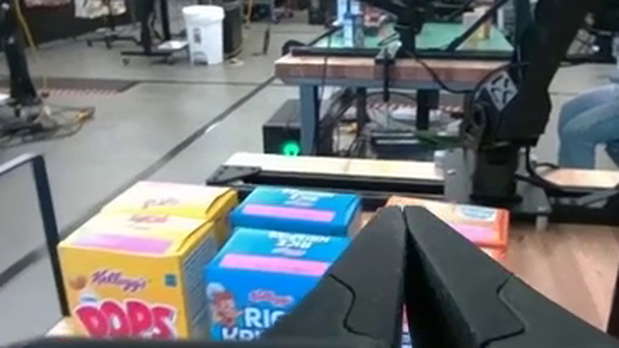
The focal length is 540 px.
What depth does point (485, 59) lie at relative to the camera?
1721 millimetres

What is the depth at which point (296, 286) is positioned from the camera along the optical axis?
0.870ft

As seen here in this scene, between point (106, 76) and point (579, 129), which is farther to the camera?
point (106, 76)

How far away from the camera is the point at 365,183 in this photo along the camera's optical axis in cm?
75.0

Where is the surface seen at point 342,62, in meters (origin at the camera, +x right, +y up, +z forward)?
(0.108, 0.361, 1.735)

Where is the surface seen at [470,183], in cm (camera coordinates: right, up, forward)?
(21.1, -1.2, 69.2)

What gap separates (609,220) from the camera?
25.00 inches

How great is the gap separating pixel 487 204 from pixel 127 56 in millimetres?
5886

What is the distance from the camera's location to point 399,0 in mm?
1639

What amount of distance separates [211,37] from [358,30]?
3811mm

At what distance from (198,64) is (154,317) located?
567.9cm

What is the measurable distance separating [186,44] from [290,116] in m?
3.888

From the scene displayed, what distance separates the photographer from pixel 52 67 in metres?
5.504

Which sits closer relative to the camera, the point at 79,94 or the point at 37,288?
the point at 37,288

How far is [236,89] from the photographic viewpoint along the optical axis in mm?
4952

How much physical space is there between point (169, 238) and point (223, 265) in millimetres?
42

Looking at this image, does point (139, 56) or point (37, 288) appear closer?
point (37, 288)

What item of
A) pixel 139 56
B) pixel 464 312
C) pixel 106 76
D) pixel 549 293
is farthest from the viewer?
pixel 139 56

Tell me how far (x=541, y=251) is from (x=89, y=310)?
46.6cm

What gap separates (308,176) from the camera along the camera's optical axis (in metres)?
0.761

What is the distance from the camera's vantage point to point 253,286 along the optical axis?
0.272 m

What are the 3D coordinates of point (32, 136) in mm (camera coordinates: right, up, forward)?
(-1884, 266, 3867)

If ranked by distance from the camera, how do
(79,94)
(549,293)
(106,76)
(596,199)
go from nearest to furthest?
1. (549,293)
2. (596,199)
3. (79,94)
4. (106,76)
